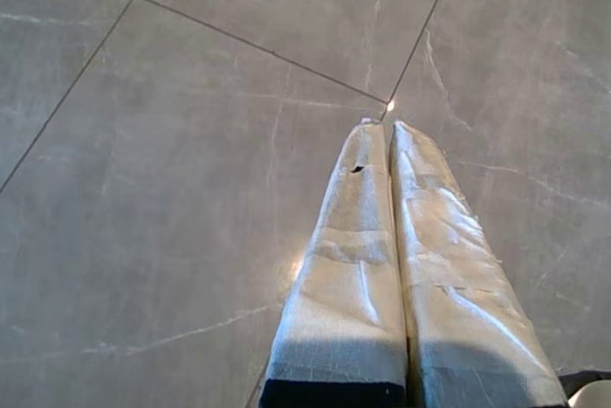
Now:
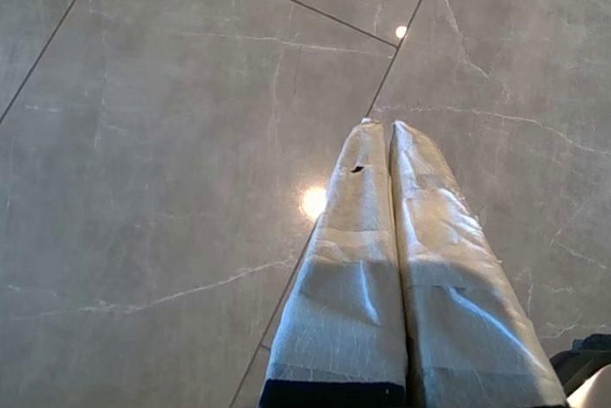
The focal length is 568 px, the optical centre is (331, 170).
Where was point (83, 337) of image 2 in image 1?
[83, 379]
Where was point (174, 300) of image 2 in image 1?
[173, 341]
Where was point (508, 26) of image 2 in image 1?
[489, 85]
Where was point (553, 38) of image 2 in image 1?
[531, 96]
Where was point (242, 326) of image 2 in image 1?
[239, 367]
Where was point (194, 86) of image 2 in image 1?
[198, 138]
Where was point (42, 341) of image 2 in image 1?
[42, 383]
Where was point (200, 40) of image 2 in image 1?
[204, 97]
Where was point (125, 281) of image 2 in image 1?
[126, 323]
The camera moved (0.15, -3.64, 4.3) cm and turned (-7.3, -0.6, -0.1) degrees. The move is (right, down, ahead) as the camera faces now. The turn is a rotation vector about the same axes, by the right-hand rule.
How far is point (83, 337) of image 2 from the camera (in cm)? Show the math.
Match in image 1: (83, 379)
Lens distortion: small
With the camera's turn undone = (83, 379) rotated by (7.3, 0.6, 0.1) degrees = (99, 299)
Shift in y = 299 - 337 = -38 px
Pixels from centre = 299 - 170 = 129 px
Depth = (focal length * move down - pixels from centre * move ahead) / shift = (568 * (-3.64) - 129 * 4.3) / (-38) = (-2067.52 - 554.7) / (-38) = -2622.22 / (-38) = 69.0 cm
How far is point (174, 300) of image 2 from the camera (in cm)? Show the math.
Match in image 1: (173, 341)
Lens distortion: small
With the camera's turn undone = (173, 341) rotated by (7.3, 0.6, 0.1) degrees = (184, 264)
Shift in y = 264 - 300 = -36 px
Pixels from centre = 264 - 170 = 94 px
Depth = (focal length * move down - pixels from centre * move ahead) / shift = (568 * (-3.64) - 94 * 4.3) / (-36) = (-2067.52 - 404.2) / (-36) = -2471.72 / (-36) = 68.7 cm
